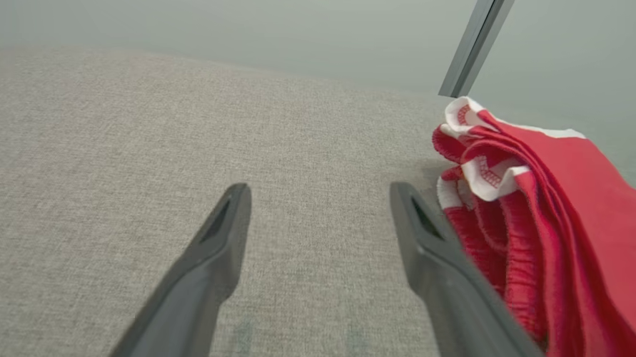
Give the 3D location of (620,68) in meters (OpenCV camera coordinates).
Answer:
(0.604, -0.221, 0.653)

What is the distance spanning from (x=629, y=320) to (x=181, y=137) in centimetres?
25.3

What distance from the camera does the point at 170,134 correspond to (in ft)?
0.796

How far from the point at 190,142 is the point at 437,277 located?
0.205m

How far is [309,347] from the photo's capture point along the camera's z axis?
0.486 ft

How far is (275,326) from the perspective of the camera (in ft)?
0.499

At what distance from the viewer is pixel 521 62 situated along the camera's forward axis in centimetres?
65.6

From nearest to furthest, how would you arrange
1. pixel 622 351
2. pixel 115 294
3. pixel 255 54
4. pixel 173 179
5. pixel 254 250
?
pixel 622 351 → pixel 115 294 → pixel 254 250 → pixel 173 179 → pixel 255 54

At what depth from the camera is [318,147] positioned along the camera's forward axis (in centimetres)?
25.5

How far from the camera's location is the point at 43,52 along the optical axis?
0.328m

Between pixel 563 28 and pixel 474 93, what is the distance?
189mm

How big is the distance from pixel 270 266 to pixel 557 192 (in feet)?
0.436

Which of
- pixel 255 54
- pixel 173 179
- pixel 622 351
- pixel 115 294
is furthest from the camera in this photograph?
pixel 255 54

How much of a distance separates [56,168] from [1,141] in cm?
5.1

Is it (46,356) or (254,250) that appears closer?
(46,356)

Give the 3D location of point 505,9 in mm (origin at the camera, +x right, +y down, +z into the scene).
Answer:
(331, -301, 592)

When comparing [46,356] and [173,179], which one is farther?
[173,179]

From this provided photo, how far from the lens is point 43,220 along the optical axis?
0.577 feet

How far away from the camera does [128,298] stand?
152 mm

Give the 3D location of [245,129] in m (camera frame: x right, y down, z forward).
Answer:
(-0.054, -0.037, 0.262)

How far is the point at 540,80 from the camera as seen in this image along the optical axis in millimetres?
678

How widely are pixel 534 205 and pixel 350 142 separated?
0.148 meters

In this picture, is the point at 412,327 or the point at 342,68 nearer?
the point at 412,327
